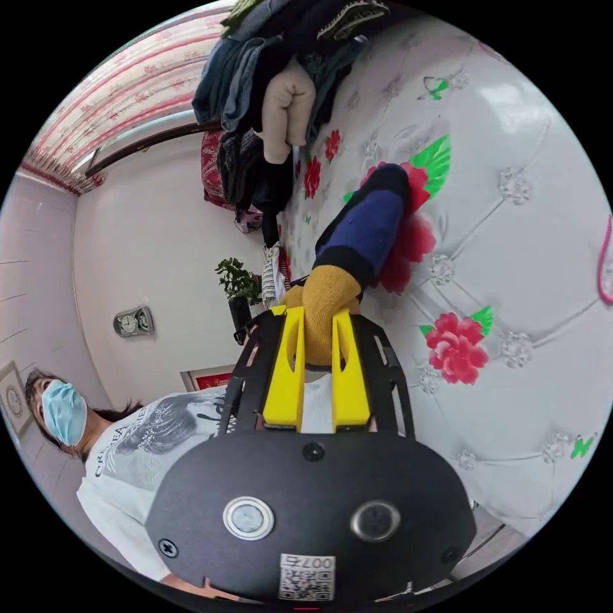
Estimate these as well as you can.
- The surface at column 406, row 366 to the potted plant near column 237, row 285, how far in metres?
- Approximately 1.32 metres.
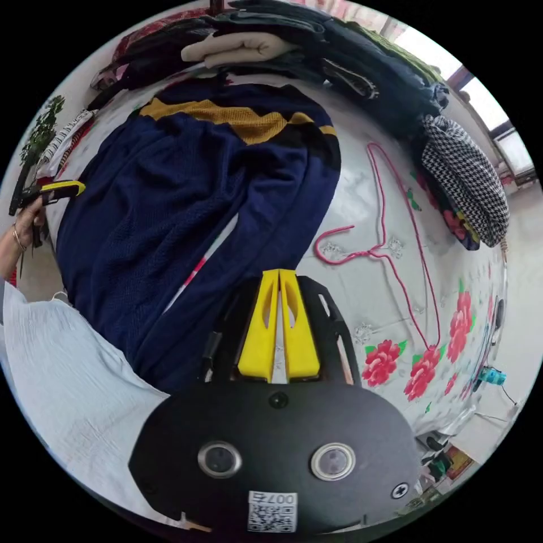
- The surface at column 392, row 247 to the surface at column 378, row 249, how far in metres?
- Approximately 0.03 metres.
